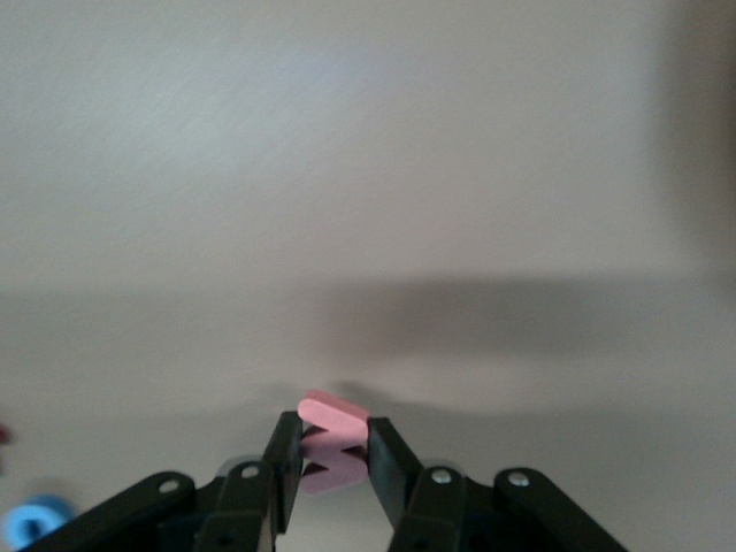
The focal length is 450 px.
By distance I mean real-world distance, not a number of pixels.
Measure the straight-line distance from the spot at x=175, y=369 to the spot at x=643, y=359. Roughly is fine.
182 mm

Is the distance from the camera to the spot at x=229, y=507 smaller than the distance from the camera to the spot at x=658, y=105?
Yes

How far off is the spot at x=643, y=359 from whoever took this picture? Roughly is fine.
169 mm

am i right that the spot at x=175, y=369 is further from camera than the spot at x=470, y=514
Yes

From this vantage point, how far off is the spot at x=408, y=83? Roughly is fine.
158 mm

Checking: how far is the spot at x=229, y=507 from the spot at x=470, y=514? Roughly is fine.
55 mm

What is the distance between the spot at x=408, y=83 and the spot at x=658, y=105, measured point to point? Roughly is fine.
89 mm

